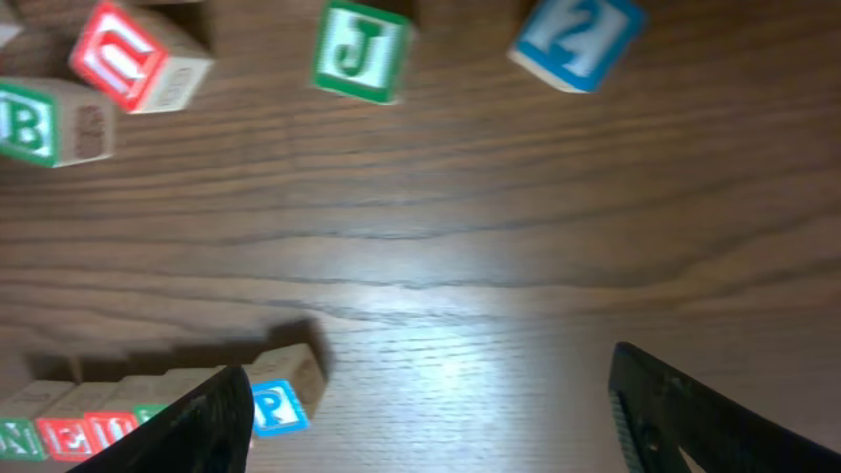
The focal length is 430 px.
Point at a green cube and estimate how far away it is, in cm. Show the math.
Location: (365, 33)
Edge pixels: (318, 41), (403, 62)
Size in the image = sqrt((403 - 318)**2 + (62 - 41)**2) = 88 px
Real size ~ 3.1 cm
Depth = focal length * real size / size in the image = 430 * 3.1 / 88 = 15.1 cm
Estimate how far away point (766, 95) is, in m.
0.16
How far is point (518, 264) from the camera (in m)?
0.20
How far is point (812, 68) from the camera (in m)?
0.16
